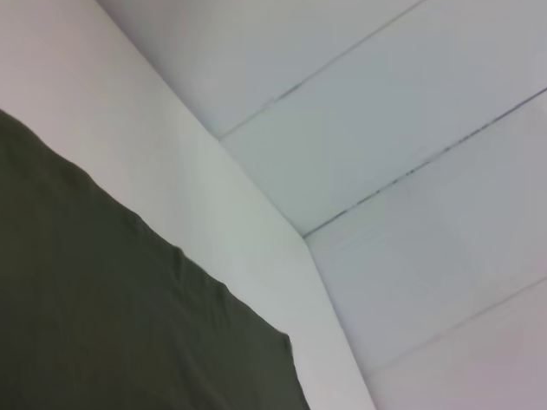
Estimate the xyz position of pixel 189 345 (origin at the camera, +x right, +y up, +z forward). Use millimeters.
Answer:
(-71, -119, 449)

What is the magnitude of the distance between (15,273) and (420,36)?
82.6 centimetres

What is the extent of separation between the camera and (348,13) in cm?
89.1

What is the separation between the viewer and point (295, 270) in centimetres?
96.0

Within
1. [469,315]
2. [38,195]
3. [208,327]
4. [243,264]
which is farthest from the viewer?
[469,315]

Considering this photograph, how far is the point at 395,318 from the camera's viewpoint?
989 mm

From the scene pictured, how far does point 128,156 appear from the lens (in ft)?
1.872

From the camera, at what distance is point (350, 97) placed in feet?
3.247

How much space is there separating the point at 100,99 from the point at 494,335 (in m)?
0.716

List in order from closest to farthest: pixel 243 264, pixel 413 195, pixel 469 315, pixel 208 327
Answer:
pixel 208 327 < pixel 243 264 < pixel 469 315 < pixel 413 195

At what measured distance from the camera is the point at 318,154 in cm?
105.6

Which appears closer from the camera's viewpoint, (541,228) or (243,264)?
(243,264)

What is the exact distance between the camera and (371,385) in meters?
0.947

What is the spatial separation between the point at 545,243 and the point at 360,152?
37.1 cm

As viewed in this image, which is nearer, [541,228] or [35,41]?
[35,41]

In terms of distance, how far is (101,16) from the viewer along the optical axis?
0.781 metres

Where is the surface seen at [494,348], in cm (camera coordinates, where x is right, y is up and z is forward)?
(36.2, -23.5, 87.8)

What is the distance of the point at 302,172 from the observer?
42.41 inches

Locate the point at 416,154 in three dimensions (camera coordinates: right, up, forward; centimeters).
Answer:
(29.7, 10.4, 110.3)

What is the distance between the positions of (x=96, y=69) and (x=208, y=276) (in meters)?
0.284

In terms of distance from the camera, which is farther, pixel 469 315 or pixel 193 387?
pixel 469 315

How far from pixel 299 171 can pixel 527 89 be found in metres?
0.472

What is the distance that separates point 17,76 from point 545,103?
97.2 centimetres
